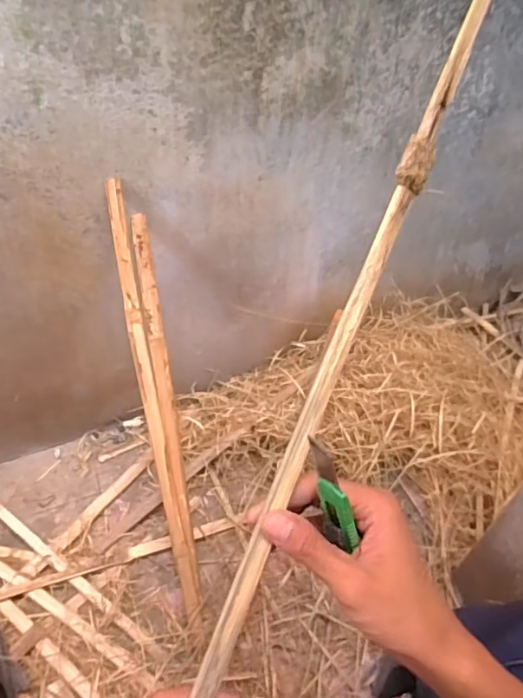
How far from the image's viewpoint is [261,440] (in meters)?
1.090

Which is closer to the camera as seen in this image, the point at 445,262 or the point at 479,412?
the point at 479,412

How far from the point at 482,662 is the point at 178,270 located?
788 mm

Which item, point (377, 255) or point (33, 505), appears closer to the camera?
point (377, 255)

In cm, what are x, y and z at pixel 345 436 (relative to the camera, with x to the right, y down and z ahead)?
(16.1, 16.7, 101.2)

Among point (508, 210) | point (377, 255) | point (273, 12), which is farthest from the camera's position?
point (508, 210)

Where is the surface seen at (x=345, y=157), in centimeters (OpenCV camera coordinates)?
(15.6, -35.7, 95.2)

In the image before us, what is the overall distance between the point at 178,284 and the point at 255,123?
13.19 inches

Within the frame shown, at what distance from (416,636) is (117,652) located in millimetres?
734

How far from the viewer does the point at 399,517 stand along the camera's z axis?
0.337m

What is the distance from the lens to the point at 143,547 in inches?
39.67

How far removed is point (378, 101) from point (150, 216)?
450 mm

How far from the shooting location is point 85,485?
110.2 centimetres

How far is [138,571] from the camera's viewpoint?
0.983m

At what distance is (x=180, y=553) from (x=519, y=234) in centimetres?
110.5

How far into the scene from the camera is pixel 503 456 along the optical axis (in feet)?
3.382

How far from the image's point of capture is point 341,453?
1009mm

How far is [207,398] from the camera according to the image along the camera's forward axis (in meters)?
1.210

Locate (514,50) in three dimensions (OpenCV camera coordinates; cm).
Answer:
(46.7, -55.2, 95.2)

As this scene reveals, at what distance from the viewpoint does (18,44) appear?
0.627 meters

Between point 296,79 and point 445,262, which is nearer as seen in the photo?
point 296,79

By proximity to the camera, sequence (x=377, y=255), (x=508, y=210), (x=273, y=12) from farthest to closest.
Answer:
1. (x=508, y=210)
2. (x=273, y=12)
3. (x=377, y=255)

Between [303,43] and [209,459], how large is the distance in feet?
2.596
